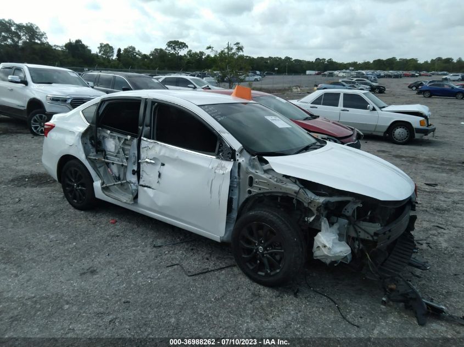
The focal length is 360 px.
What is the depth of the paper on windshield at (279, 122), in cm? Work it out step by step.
Edges: (264, 117), (291, 126)
Actual size ≈ 35.2 cm
Apparent size = √((291 - 264)² + (126 - 117)²) = 28 px
Depth = focal length × actual size / apparent size = 360 × 35.2 / 28 = 452.6 cm
